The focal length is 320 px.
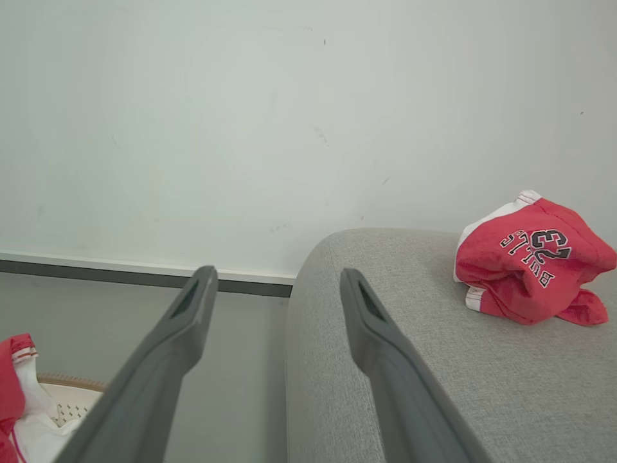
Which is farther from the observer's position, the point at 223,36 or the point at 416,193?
the point at 416,193

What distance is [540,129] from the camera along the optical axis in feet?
2.243

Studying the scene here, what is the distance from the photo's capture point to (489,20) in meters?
0.589

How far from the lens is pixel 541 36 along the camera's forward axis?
60.4cm

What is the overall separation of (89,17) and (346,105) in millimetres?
491

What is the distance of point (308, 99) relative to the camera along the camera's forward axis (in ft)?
2.057

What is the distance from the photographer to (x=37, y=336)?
0.592 meters

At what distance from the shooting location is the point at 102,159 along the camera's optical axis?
641 mm

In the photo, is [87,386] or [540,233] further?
[87,386]

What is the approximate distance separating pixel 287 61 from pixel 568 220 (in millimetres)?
504

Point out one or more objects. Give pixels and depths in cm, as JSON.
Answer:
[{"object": "large light-grey woven-fabric seat", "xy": [513, 379], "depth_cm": 24.7}]

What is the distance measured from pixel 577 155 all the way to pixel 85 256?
1165mm

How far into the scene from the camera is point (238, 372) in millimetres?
611

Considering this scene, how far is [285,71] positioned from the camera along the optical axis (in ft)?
1.977

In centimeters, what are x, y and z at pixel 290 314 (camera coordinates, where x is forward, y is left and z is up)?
(51.9, 3.1, -13.9)

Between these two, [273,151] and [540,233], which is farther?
[273,151]

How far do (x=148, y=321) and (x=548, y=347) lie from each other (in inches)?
28.34

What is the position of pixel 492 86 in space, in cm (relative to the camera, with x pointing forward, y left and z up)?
(64.0, -35.0, 27.7)
